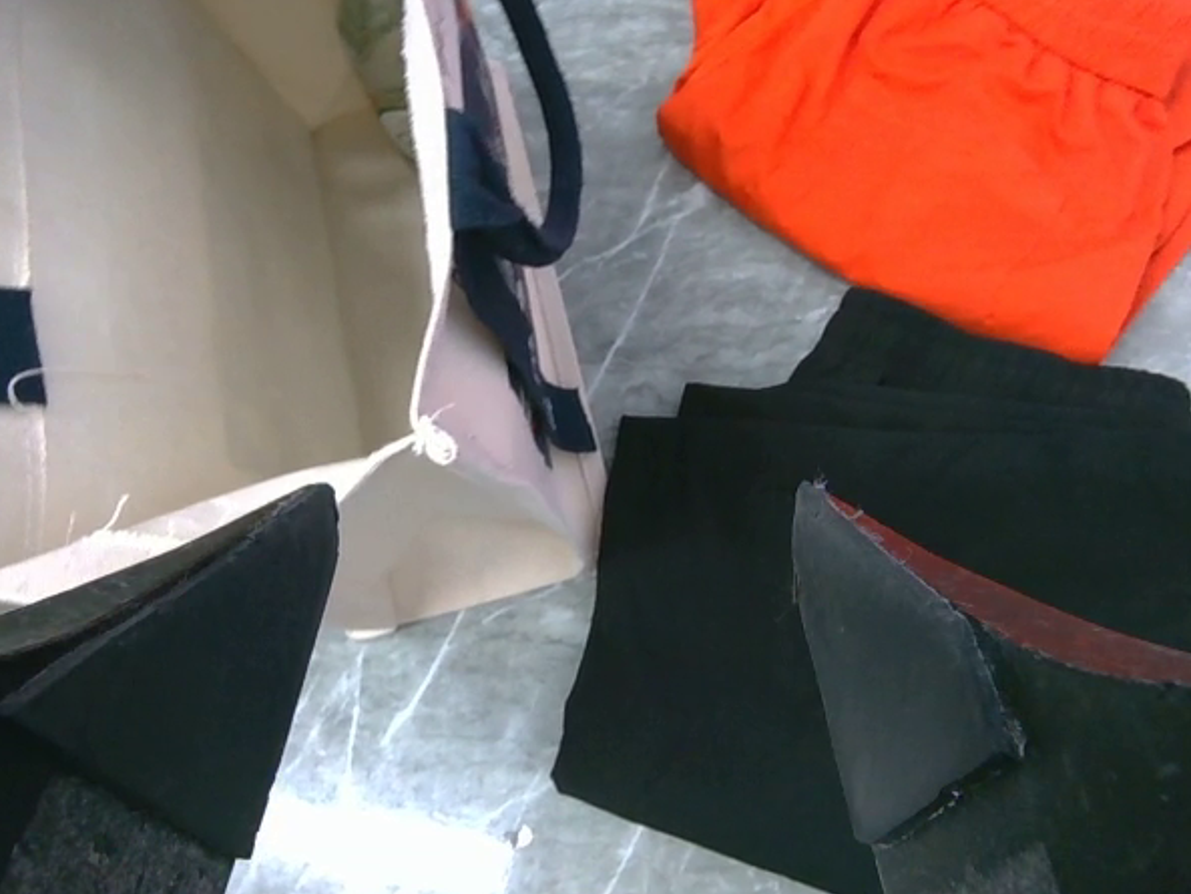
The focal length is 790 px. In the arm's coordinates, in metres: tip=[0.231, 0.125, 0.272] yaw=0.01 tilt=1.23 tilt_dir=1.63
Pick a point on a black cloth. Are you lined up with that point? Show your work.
Black cloth: pixel (1011, 459)
Spot straight below the gripper: (652, 622)
Offset right in the picture ≈ 0.172 m
Offset up in the picture ≈ 0.071 m
Picture right, in the arm's axes = (cos(yaw), sin(yaw)) = (cos(0.01), sin(0.01)) = (1.000, 0.010)
Picture up, in the arm's axes = (-sin(yaw), cos(yaw)) = (-0.010, 1.000)
Move = offset right × picture right + offset up × picture up = 0.172 × (1.000, 0.010) + 0.071 × (-0.010, 1.000) = (0.171, 0.073) m
New position = tip + move = (0.231, 0.125) + (0.171, 0.073) = (0.402, 0.198) m
Distance to move = √(0.171² + 0.073²) = 0.186 m
Lined up (within 0.02 m)? 0.186 ≥ 0.02, so no
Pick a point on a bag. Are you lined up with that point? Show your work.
Bag: pixel (203, 302)
Spot straight below the gripper: (652, 622)
Offset right in the picture ≈ -0.167 m
Offset up in the picture ≈ 0.116 m
Picture right, in the arm's axes = (cos(yaw), sin(yaw)) = (cos(0.01), sin(0.01)) = (1.000, 0.010)
Picture up, in the arm's axes = (-sin(yaw), cos(yaw)) = (-0.010, 1.000)
Move = offset right × picture right + offset up × picture up = -0.167 × (1.000, 0.010) + 0.116 × (-0.010, 1.000) = (-0.168, 0.114) m
New position = tip + move = (0.231, 0.125) + (-0.168, 0.114) = (0.063, 0.239) m
Distance to move = √((-0.168)² + 0.114²) = 0.203 m
Lined up (within 0.02 m)? 0.203 ≥ 0.02, so no
